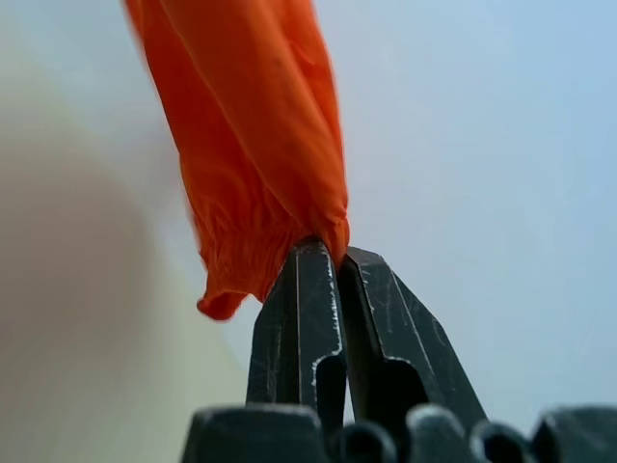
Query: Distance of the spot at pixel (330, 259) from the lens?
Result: About 7.5 cm from the camera.
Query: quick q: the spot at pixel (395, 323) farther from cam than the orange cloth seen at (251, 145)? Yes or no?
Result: no
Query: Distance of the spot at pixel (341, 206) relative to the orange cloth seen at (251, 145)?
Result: Somewhere around 2.6 cm.
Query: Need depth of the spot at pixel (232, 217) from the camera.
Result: The spot at pixel (232, 217) sits about 12.5 cm away.
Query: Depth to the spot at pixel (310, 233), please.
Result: Estimated at 8.6 cm.
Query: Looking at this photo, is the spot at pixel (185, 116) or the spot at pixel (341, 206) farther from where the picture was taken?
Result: Looks like the spot at pixel (185, 116).
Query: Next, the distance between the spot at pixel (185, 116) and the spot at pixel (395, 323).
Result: Best guess: 9.9 cm.
